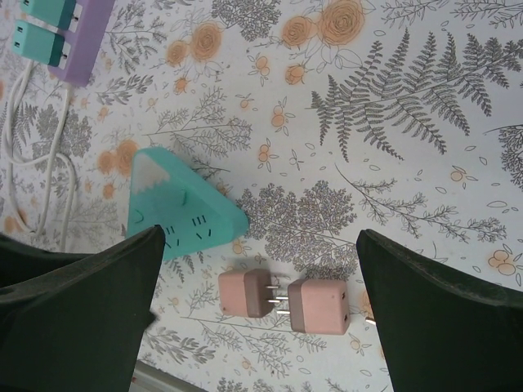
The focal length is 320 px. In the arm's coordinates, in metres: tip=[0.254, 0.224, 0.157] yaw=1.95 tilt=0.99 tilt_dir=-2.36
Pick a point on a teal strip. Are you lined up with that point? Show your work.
Teal strip: at (38, 43)
Spot straight below the gripper: (347, 219)
Gap right in the picture ≈ -0.365 m
Gap up in the picture ≈ 0.207 m
Picture right, in the arm's axes = (cos(yaw), sin(yaw)) = (cos(1.95), sin(1.95)) = (-0.370, 0.929)
Picture up, in the arm's axes = (-sin(yaw), cos(yaw)) = (-0.929, -0.370)
Move = gap right × picture right + gap up × picture up = -0.365 × (-0.370, 0.929) + 0.207 × (-0.929, -0.370) = (-0.057, -0.416) m
New position = tip + move = (0.254, 0.224) + (-0.057, -0.416) = (0.197, -0.192) m
Distance to move = √((-0.057)² + (-0.416)²) = 0.420 m
Lined up (within 0.02 m)? 0.420 ≥ 0.02, so no
